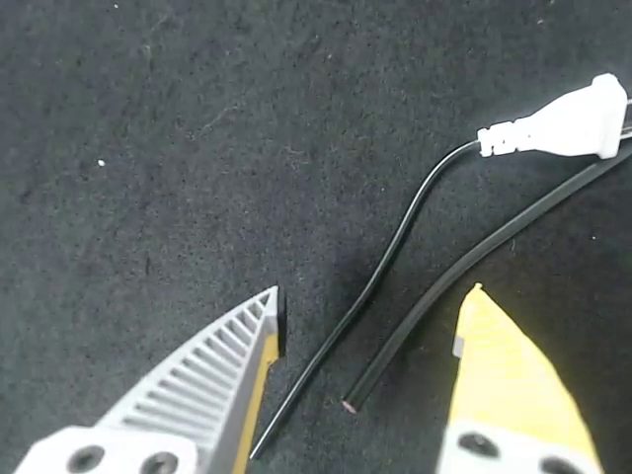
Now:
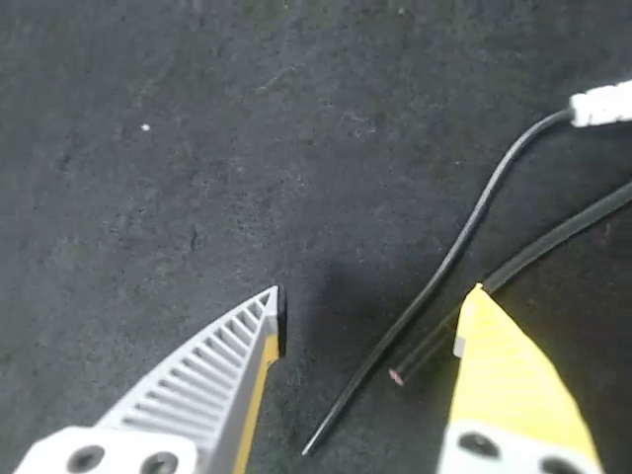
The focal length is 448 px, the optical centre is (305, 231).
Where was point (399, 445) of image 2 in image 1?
[341, 447]
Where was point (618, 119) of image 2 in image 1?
[516, 150]
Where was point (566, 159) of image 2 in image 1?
[476, 184]
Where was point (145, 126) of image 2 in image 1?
[101, 162]
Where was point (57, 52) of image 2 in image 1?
[18, 95]
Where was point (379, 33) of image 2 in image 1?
[311, 75]
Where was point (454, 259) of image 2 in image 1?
[384, 275]
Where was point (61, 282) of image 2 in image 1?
[24, 309]
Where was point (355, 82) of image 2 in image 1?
[291, 119]
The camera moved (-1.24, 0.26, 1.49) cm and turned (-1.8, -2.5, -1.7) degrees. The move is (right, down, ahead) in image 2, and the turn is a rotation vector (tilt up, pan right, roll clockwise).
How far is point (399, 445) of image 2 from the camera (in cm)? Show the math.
In image 1: (341, 447)
Lens distortion: small
Without the rotation = (341, 447) rotated by (1.8, 2.5, 1.7) degrees = (354, 432)
Disparity in x = 354 - 399 = -45 px
Pixels from centre = 354 - 305 = 49 px
Depth = (focal length * move right - pixels from centre * move ahead) / disparity = (448 * (-1.24) - 49 * 1.49) / (-45) = (-555.52 - 73.01) / (-45) = -628.53 / (-45) = 14.0 cm
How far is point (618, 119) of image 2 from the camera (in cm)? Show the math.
In image 1: (516, 150)
Lens distortion: small
Without the rotation = (516, 150) rotated by (1.8, 2.5, 1.7) degrees = (544, 140)
Disparity in x = 544 - 618 = -74 px
Pixels from centre = 544 - 305 = 239 px
Depth = (focal length * move right - pixels from centre * move ahead) / disparity = (448 * (-1.24) - 239 * 1.49) / (-74) = (-555.52 - 356.11) / (-74) = -911.63 / (-74) = 12.3 cm
